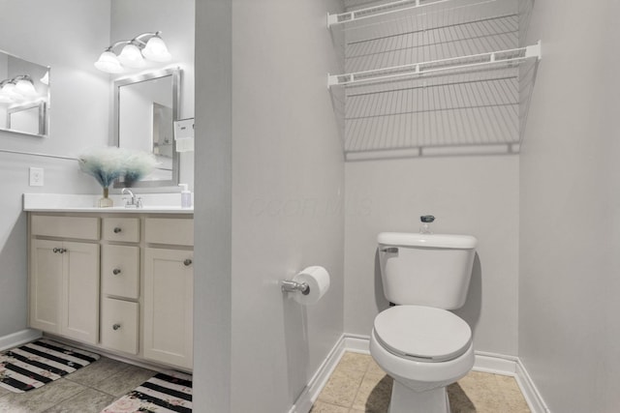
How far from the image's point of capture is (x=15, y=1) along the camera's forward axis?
6.24ft

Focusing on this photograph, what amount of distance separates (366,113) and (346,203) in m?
0.55

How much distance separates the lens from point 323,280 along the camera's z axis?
117 centimetres

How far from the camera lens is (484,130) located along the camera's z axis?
5.41ft

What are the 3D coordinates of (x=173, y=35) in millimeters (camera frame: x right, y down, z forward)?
(-937, -1181, 2164)

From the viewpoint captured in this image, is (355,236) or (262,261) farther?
(355,236)

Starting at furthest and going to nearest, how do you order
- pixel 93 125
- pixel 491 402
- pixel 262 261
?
pixel 93 125 → pixel 491 402 → pixel 262 261

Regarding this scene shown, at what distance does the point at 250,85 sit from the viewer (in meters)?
0.92

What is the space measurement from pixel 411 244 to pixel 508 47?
3.75ft

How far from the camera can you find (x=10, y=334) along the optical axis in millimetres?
1878

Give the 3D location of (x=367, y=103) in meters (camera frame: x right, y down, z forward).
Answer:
(0.34, -0.62, 1.87)

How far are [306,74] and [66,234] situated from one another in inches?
62.6

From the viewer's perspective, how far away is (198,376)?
0.88 m

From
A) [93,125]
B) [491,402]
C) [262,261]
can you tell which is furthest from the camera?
[93,125]

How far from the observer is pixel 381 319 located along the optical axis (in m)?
1.27

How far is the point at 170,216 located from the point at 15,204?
1223mm

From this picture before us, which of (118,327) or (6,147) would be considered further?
(6,147)

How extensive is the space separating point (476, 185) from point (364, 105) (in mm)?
771

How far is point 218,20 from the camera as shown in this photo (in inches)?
32.9

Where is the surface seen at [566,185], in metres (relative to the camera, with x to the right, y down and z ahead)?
(0.88, -0.07, 1.08)

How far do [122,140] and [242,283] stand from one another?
2.03 m

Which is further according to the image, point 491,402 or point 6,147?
point 6,147

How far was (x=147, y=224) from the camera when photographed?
4.94 ft
